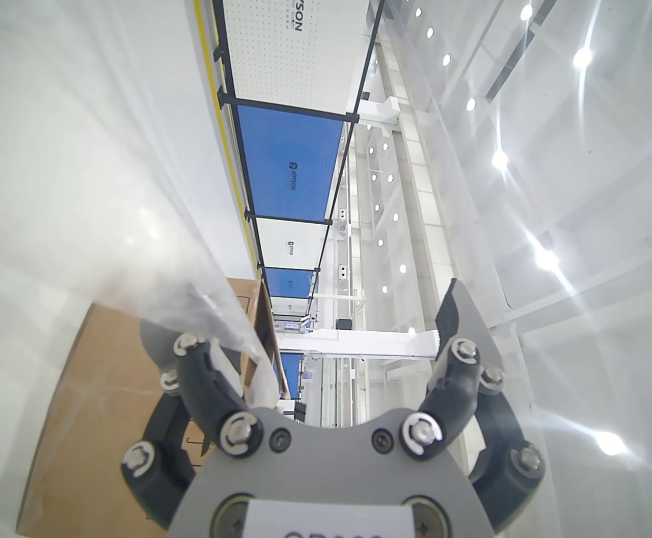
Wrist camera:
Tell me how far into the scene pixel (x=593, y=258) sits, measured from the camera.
About 314 centimeters from the camera.
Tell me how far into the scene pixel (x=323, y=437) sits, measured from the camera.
About 6 centimeters from the camera.
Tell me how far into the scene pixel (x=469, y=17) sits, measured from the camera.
About 464 centimeters from the camera.
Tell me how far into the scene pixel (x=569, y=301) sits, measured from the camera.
About 337 centimeters from the camera.
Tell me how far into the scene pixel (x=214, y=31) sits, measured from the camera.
About 164 centimeters from the camera.
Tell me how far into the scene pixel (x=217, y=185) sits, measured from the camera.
About 221 centimeters from the camera.
